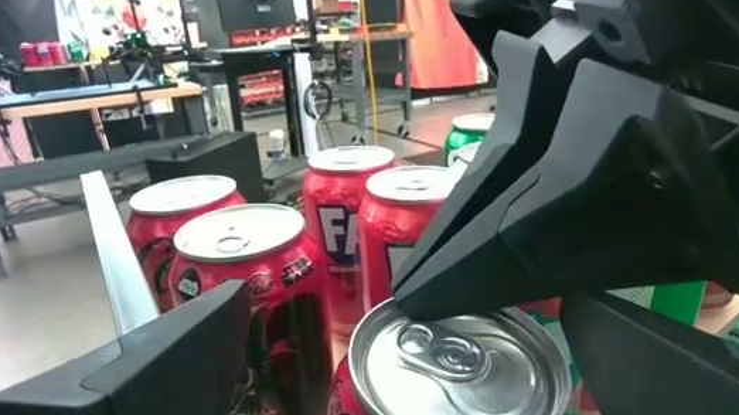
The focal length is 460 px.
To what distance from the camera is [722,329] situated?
305 mm

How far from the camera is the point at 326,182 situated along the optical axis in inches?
10.68

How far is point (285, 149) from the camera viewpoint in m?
3.635

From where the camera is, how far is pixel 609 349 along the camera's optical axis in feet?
0.289

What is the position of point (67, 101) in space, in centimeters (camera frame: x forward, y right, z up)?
(225.0, -149.9, 52.6)

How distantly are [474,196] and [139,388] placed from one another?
89 mm

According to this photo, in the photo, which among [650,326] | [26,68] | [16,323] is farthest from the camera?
[26,68]

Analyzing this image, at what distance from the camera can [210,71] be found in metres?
3.115

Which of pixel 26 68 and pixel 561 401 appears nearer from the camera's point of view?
pixel 561 401

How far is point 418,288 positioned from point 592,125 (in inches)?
2.18

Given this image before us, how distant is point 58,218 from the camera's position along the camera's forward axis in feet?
9.820

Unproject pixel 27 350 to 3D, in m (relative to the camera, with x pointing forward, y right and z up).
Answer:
(1.736, -1.333, -0.557)

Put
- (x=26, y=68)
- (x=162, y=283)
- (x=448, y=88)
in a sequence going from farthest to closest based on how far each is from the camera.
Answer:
(x=448, y=88), (x=26, y=68), (x=162, y=283)

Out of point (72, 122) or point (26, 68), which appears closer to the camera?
point (26, 68)

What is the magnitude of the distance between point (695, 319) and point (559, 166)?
247mm

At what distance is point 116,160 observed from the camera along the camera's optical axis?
7.835ft

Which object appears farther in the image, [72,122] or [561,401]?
[72,122]

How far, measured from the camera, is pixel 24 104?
219.9 cm

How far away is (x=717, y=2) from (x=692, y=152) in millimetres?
33

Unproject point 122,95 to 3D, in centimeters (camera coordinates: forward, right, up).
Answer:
(235.3, -127.6, 57.7)

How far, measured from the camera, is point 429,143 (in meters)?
3.988

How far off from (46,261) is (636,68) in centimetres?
297.2

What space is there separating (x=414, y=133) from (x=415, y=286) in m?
4.249
